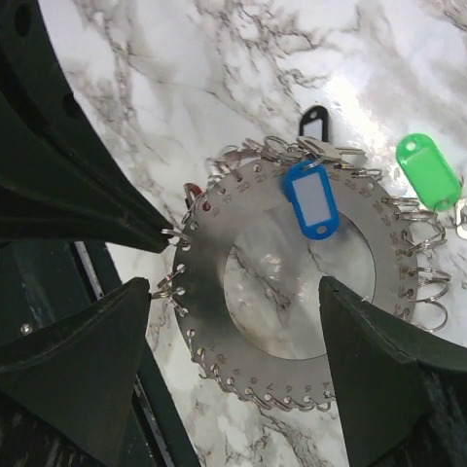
With the green tag at (436, 185) as the goal, is the required motion of the numbered metal plate at (250, 192) to the left or to the right in the image?
Answer:
right
The blue tag at (306, 185) is the destination. Which way should the green tag at (436, 185) be pushed: left or right?
Answer:
left
Is the blue tag at (306, 185) narrow enough for the jaws at an opening of 2in?
Answer:
yep
